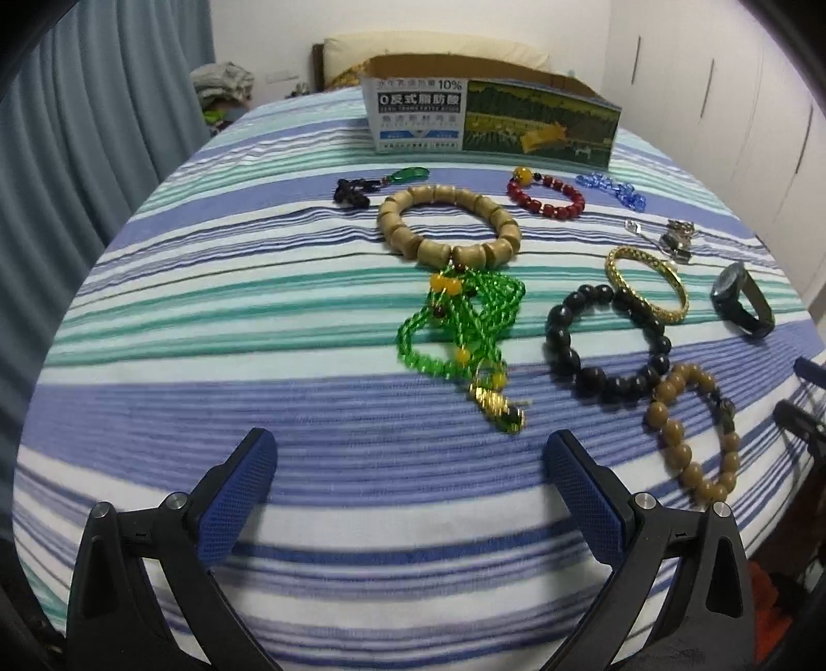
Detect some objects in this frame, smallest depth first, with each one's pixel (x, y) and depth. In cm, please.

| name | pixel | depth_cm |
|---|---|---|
| black bead bracelet | [591, 381] | 11.6 |
| gold bangle | [670, 317] | 14.3 |
| green bead necklace | [474, 307] | 14.8 |
| gold bangle | [494, 254] | 15.9 |
| red bead bracelet | [523, 176] | 22.7 |
| cardboard box | [414, 103] | 23.1 |
| blue bead bracelet | [625, 193] | 23.7 |

